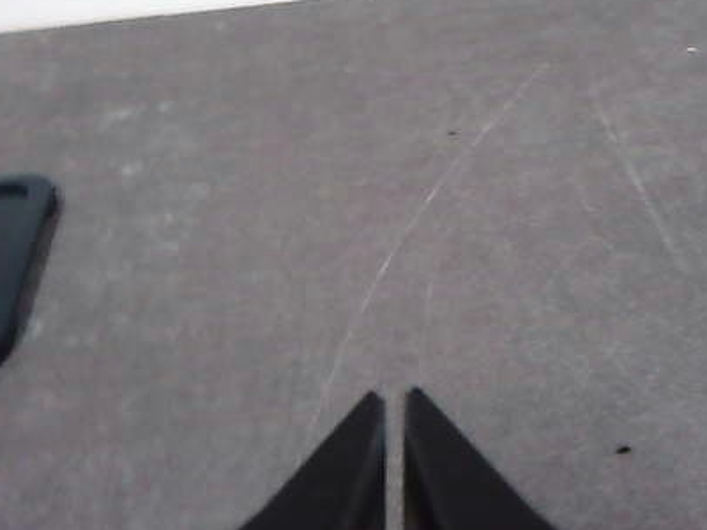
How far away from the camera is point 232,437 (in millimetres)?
288

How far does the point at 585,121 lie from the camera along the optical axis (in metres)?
0.464

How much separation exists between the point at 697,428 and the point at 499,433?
6.8cm

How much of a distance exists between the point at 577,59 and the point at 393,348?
31.4 cm

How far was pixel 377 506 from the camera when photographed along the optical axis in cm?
10.6

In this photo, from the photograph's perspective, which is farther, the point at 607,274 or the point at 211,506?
the point at 607,274

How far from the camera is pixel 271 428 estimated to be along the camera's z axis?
290mm

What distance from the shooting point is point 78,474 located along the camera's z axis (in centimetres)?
28.1

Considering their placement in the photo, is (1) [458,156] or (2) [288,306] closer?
(2) [288,306]

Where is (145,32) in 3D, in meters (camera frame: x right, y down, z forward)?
(-0.167, -0.188, 0.645)

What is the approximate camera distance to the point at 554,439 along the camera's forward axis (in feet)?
0.904

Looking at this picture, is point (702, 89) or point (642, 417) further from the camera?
point (702, 89)

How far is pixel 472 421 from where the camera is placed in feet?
0.933

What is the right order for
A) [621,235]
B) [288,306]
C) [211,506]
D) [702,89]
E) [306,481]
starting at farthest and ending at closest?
1. [702,89]
2. [621,235]
3. [288,306]
4. [211,506]
5. [306,481]

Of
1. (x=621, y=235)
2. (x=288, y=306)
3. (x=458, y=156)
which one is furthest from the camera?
(x=458, y=156)

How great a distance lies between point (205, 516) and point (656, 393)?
16.3cm

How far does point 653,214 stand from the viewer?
38.1cm

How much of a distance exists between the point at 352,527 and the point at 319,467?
0.011 metres

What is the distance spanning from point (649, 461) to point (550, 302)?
0.086 m

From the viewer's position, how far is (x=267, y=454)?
11.03 inches

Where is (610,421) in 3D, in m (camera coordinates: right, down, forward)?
(0.090, 0.055, 0.280)

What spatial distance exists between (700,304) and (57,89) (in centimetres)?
44.4

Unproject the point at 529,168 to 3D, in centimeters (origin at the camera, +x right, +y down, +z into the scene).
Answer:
(9.5, -5.2, 42.4)
